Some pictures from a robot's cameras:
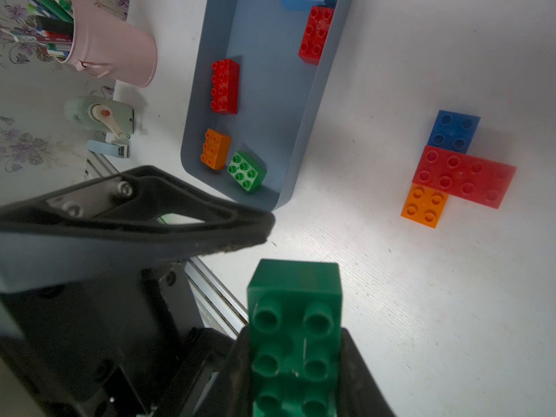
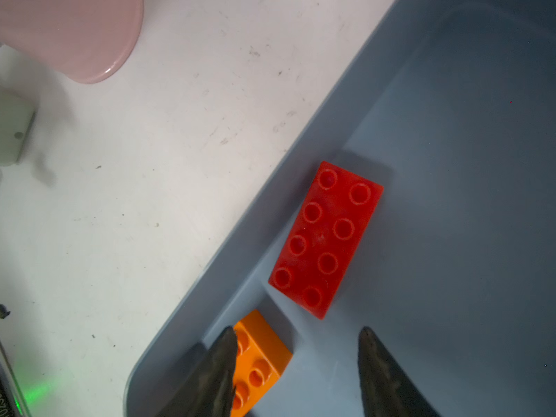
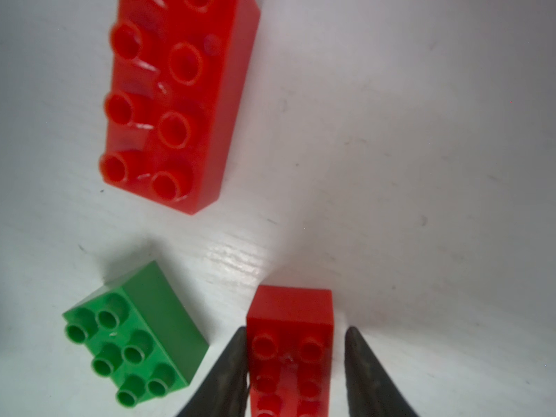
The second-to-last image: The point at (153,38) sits 176 mm from the camera.
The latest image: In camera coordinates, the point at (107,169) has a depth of 74 mm.
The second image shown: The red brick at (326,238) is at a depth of 111 mm.
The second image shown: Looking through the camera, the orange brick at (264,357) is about 116 mm away.
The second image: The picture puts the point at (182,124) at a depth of 163 mm.
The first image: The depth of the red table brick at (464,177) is 177 mm.
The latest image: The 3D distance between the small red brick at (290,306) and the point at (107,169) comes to 73 mm.
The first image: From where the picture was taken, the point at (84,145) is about 605 mm away.
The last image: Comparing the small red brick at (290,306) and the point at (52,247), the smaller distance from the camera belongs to the small red brick at (290,306).
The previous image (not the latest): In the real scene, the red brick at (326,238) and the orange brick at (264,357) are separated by 62 mm, point to point.
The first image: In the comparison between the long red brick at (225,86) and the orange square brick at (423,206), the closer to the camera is the orange square brick.
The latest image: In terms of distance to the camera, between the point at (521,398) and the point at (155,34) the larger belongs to the point at (521,398).
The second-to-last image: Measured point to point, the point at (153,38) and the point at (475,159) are 220 mm apart.
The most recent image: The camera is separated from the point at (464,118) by 74 mm.
